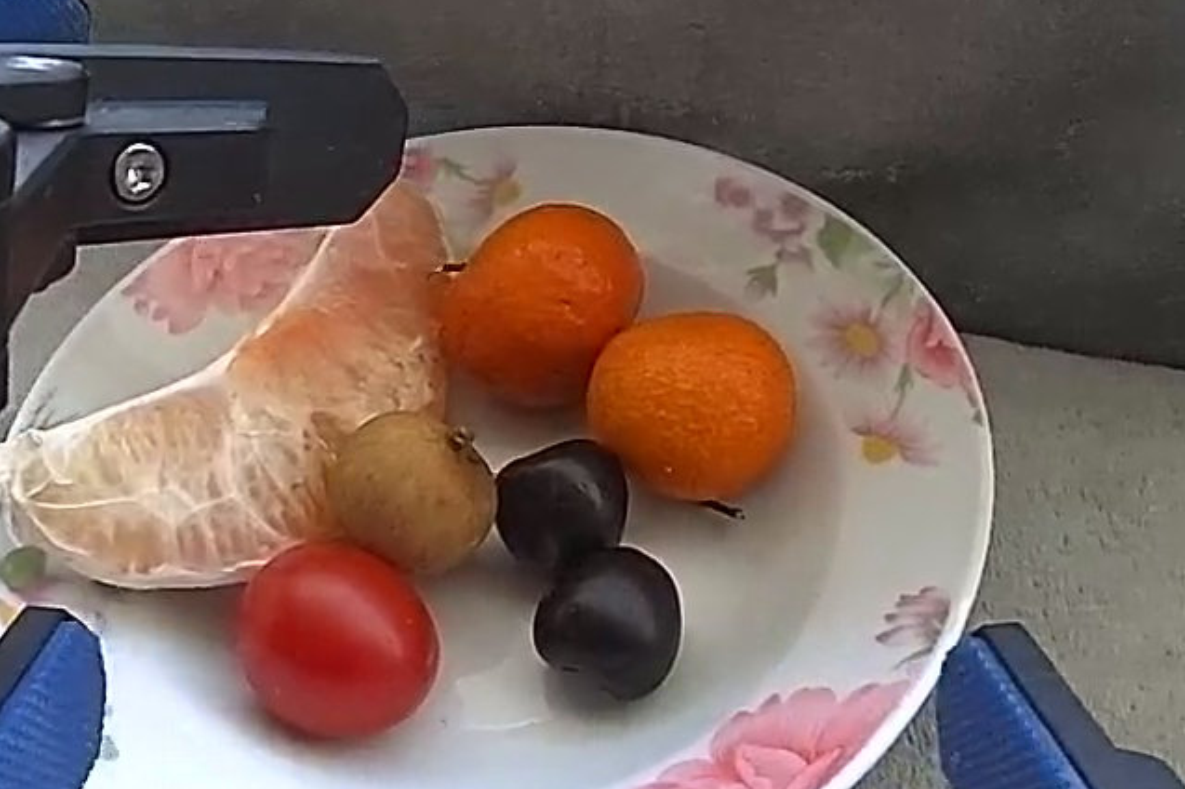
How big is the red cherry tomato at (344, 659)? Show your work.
True size ~ 3.2 cm
Edges: (290, 550), (380, 730)
Apparent size = sqrt((380 - 290)**2 + (730 - 550)**2) = 201 px
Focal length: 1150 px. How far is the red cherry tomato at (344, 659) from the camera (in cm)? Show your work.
Depth = focal length * true size / apparent size = 1150 * 3.2 / 201 = 18.3 cm
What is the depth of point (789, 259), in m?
0.227
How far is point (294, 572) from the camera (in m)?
0.177
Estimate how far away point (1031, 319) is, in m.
0.234
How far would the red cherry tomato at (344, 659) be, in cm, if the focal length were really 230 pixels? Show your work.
Depth = focal length * true size / apparent size = 230 * 3.2 / 201 = 3.7 cm
